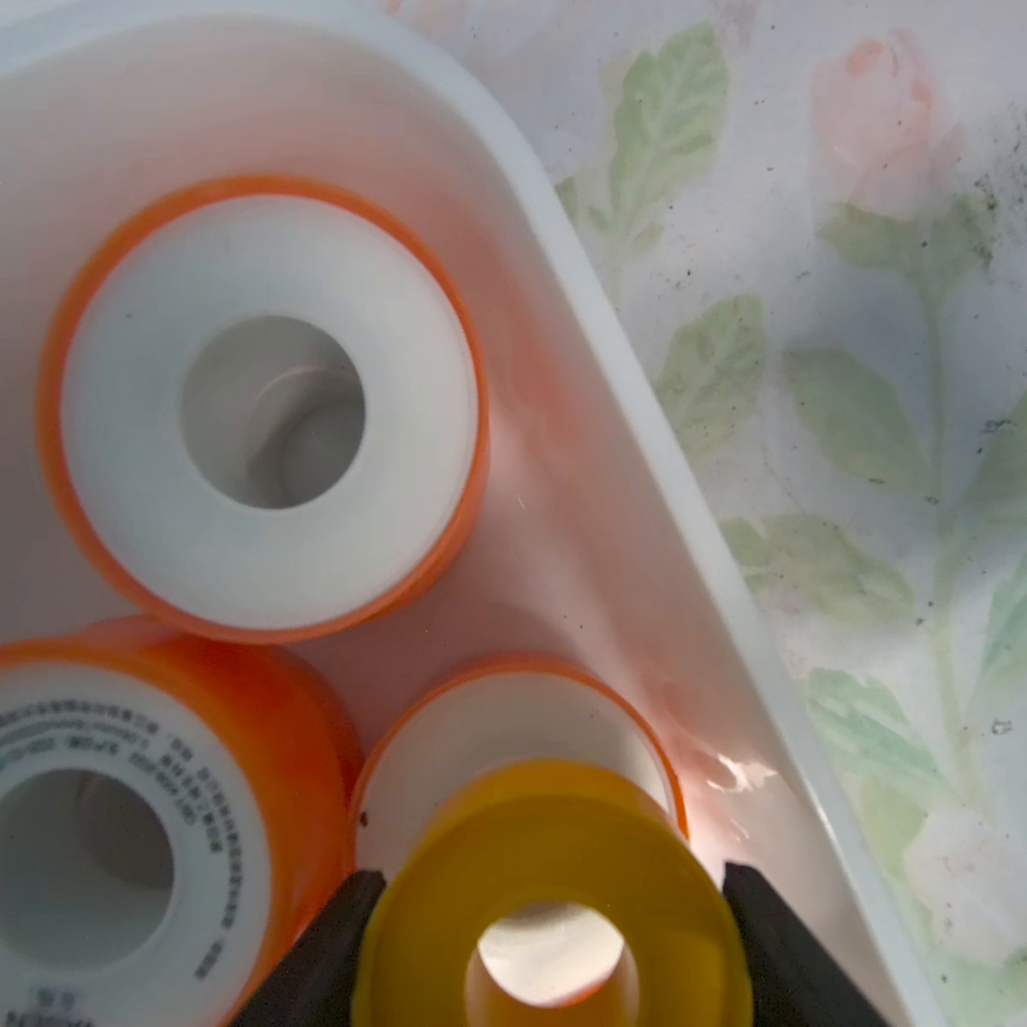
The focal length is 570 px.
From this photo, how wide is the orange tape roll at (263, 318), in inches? 2.7 inches
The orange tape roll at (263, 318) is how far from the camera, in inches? 3.6 inches
